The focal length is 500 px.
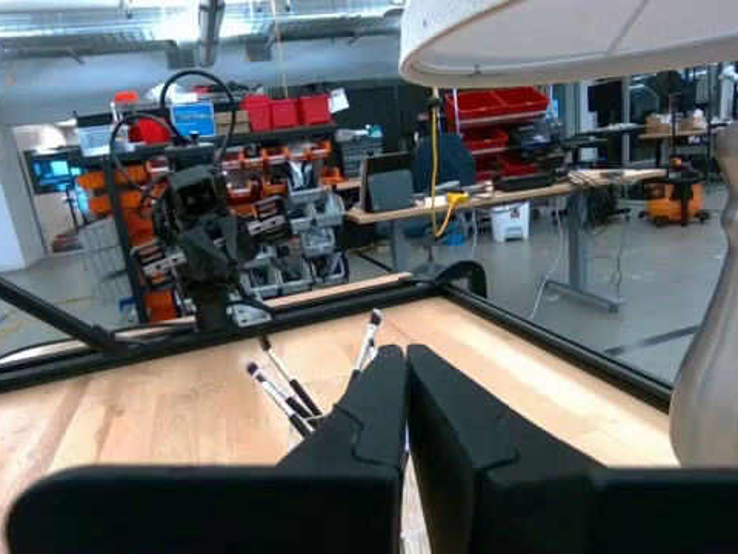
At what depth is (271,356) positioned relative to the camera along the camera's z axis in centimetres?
64.9

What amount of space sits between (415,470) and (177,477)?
0.211ft

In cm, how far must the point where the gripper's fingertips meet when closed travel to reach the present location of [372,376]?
2.5

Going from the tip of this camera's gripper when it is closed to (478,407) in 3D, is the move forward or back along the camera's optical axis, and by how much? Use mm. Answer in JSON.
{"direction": "back", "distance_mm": 35}

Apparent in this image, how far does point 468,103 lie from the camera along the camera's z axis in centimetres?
490.4

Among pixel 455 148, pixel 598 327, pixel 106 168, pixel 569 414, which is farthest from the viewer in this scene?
pixel 455 148

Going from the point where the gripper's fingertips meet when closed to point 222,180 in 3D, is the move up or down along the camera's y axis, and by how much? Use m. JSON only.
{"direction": "up", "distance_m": 0.132}

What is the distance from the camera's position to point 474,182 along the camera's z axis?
3.236 metres

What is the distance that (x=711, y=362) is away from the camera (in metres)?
0.185

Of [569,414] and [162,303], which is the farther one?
[162,303]

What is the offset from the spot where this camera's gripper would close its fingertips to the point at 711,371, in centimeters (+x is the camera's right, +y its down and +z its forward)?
(11.8, 1.5, 7.6)

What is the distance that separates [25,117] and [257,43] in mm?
2315

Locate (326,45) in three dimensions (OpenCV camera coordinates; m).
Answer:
(-0.432, -2.346, 5.048)

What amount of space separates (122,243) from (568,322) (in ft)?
7.755

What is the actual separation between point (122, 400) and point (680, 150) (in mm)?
6277

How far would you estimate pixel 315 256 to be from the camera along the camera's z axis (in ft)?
7.719

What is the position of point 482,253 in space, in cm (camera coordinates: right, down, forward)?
(96.0, -20.3, 430.0)

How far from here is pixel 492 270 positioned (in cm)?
380.6

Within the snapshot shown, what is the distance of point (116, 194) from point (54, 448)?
2.161 m

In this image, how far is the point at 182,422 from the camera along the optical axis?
0.519m

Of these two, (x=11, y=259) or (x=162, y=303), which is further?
(x=11, y=259)

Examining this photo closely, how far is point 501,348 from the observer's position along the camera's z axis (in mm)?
611

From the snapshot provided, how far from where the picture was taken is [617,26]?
23.9 cm

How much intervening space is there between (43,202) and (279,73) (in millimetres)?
2667

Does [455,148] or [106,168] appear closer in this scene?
[106,168]

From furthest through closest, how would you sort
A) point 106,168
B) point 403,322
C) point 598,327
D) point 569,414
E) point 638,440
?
point 598,327
point 106,168
point 403,322
point 569,414
point 638,440

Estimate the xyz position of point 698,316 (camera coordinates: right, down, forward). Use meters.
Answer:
(1.718, 0.205, 2.647)
